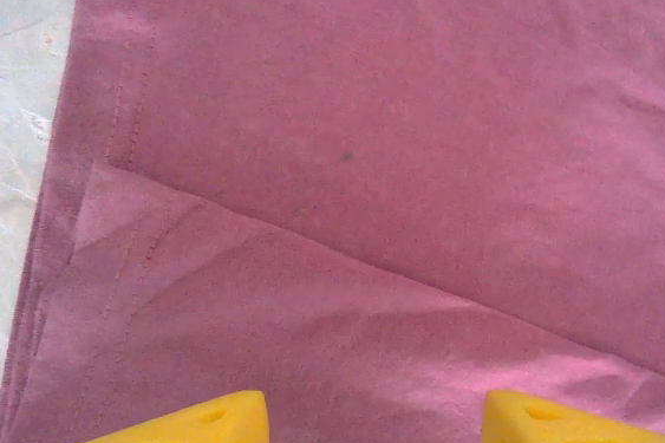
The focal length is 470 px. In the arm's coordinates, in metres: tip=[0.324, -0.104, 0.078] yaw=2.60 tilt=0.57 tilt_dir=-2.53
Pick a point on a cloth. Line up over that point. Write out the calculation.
Cloth: pixel (515, 135)
Where the gripper would land: (328, 361)
Gap right in the picture ≈ 0.067 m
Gap up in the picture ≈ 0.077 m
Picture right, in the arm's axes = (cos(yaw), sin(yaw)) = (cos(2.60), sin(2.60)) = (-0.857, 0.516)
Picture up, in the arm's axes = (-sin(yaw), cos(yaw)) = (-0.516, -0.857)
Move = gap right × picture right + gap up × picture up = 0.067 × (-0.857, 0.516) + 0.077 × (-0.516, -0.857) = (-0.097, -0.031) m
Target = tip + move = (0.324, -0.104) + (-0.097, -0.031) = (0.227, -0.135) m
Distance to move = √((-0.097)² + (-0.031)²) = 0.102 m
Lined up to begin with (within 0.02 m)? 0.102 ≥ 0.02, so no
